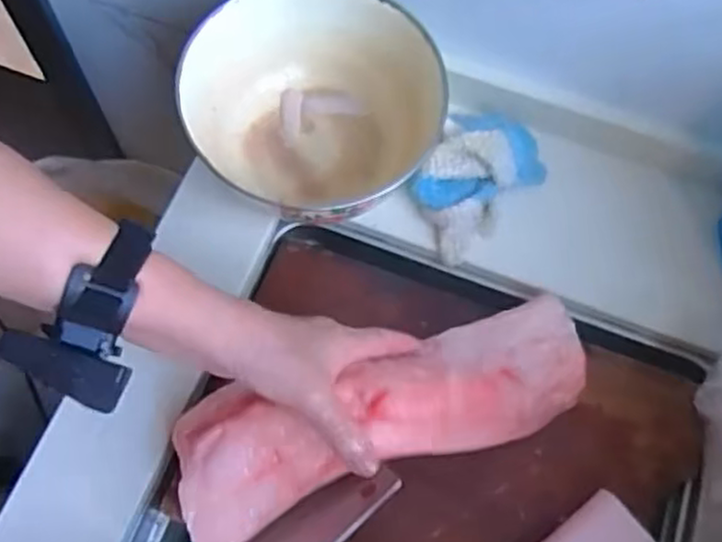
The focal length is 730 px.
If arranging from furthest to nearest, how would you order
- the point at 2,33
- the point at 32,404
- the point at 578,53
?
the point at 2,33 → the point at 32,404 → the point at 578,53

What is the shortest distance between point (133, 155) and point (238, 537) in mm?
698

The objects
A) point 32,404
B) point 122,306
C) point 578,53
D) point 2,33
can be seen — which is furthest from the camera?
point 2,33

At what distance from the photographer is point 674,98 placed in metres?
0.589

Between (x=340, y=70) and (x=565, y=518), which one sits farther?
(x=340, y=70)

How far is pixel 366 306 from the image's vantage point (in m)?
0.602

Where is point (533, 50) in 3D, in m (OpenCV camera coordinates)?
(0.141, -0.180, 0.597)

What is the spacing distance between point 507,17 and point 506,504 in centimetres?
37.7

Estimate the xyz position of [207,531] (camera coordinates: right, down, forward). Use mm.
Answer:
(-97, 164, 457)

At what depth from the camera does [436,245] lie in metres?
0.604

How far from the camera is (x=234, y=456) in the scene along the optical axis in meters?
0.465

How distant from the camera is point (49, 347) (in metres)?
0.414

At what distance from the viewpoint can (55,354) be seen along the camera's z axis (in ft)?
1.358

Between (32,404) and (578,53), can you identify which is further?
(32,404)

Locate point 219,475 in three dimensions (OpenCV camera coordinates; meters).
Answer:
(-0.090, 0.131, 0.463)

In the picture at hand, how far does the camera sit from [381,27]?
0.591 metres

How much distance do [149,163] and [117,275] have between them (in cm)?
67.0

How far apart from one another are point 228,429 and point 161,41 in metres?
0.476

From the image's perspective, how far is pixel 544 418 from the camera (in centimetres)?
54.1

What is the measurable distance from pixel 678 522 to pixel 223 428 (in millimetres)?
351

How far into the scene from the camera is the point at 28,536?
1.647 feet

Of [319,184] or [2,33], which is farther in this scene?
[2,33]

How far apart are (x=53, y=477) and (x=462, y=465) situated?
0.295m
